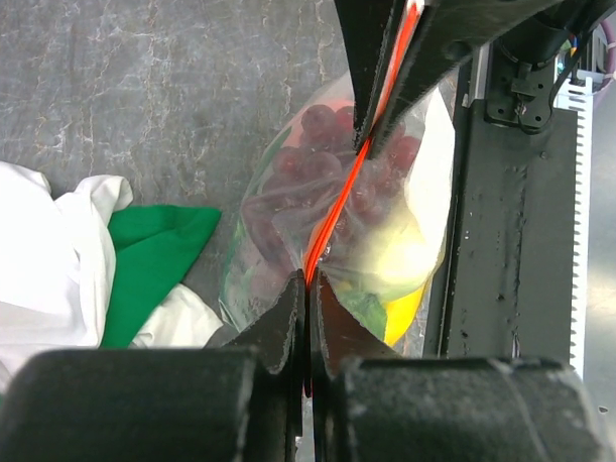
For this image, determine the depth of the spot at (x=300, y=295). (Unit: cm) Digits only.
12.0
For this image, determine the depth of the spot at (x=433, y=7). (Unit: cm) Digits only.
9.6
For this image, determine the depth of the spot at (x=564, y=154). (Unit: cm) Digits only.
40.8
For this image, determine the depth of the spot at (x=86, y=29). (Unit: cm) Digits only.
44.7
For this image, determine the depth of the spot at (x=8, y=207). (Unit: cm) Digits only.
34.2
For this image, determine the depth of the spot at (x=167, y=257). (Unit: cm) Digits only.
36.0
